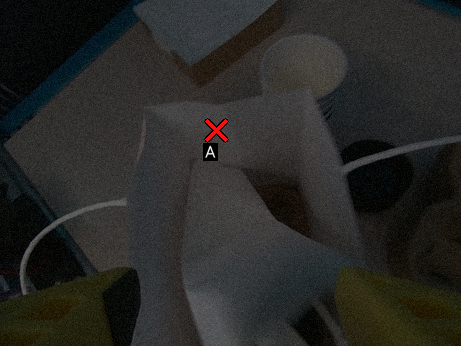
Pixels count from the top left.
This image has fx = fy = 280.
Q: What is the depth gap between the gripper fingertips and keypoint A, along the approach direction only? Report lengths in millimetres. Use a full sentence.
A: Depth-wise, along the approach, keypoint A lies in front of the fingers by 151 mm.
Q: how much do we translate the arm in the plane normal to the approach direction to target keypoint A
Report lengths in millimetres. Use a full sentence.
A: The planar move that aligns the end effector with keypoint A is 14 mm to the left and 5 mm up.
